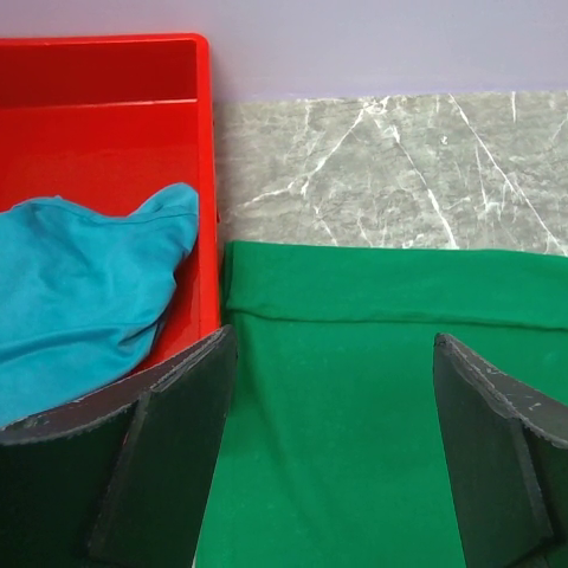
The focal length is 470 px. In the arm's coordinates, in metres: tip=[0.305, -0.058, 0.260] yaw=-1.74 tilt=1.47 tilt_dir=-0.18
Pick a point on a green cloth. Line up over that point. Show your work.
Green cloth: at (331, 478)
Spot straight below the gripper: (318, 485)
Offset right in the picture ≈ 0.010 m
Offset up in the picture ≈ 0.005 m
Picture right, in the arm's axes = (cos(yaw), sin(yaw)) = (cos(-1.74), sin(-1.74)) = (-0.168, -0.986)
Picture up, in the arm's axes = (-sin(yaw), cos(yaw)) = (0.986, -0.168)
Move = offset right × picture right + offset up × picture up = 0.010 × (-0.168, -0.986) + 0.005 × (0.986, -0.168) = (0.003, -0.011) m
Target = tip + move = (0.305, -0.058) + (0.003, -0.011) = (0.308, -0.069) m
Length of the move = √(0.003² + (-0.011)²) = 0.011 m
Already lined up (within 0.02 m)? 0.011 < 0.02, so yes
